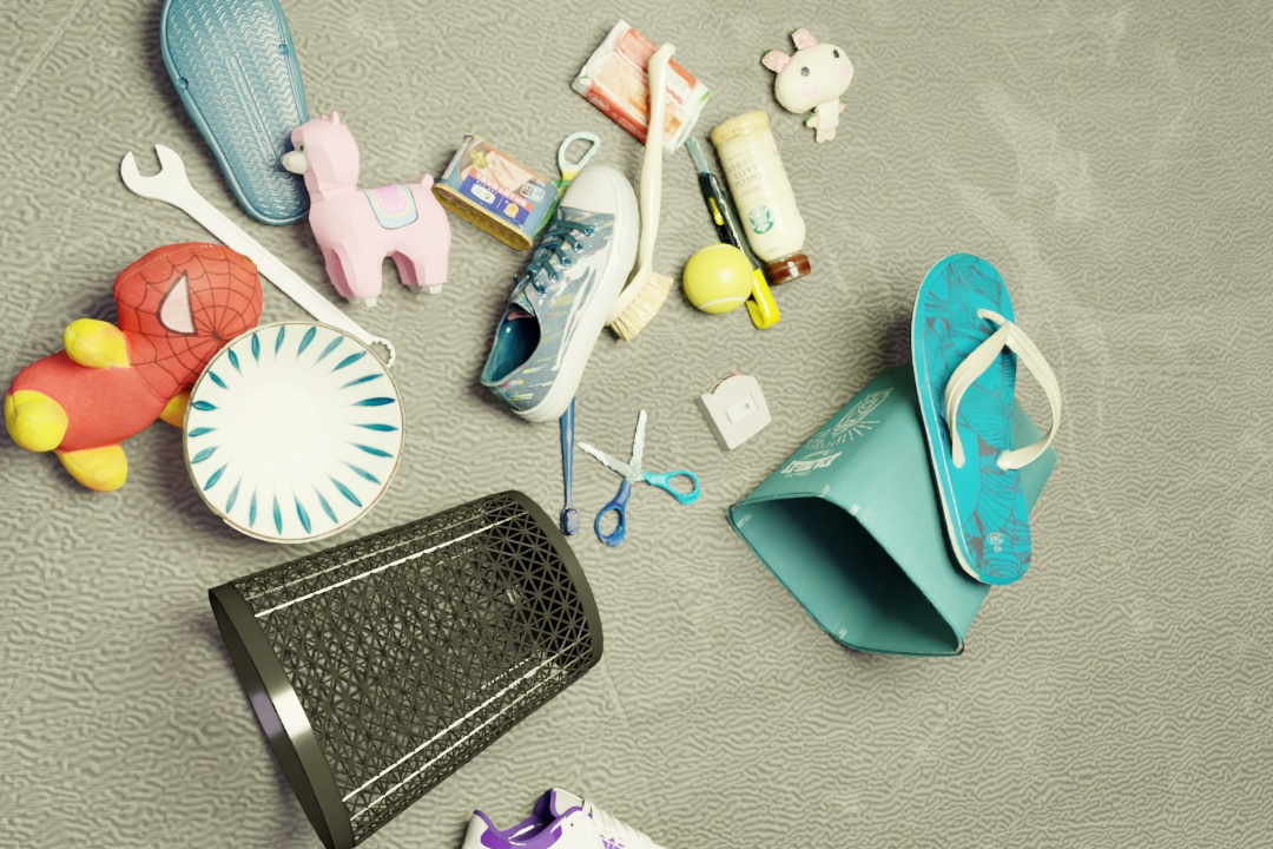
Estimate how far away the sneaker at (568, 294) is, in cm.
93.5
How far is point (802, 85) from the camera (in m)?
1.043
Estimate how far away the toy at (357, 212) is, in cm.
89.9
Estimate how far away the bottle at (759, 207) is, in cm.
103.5
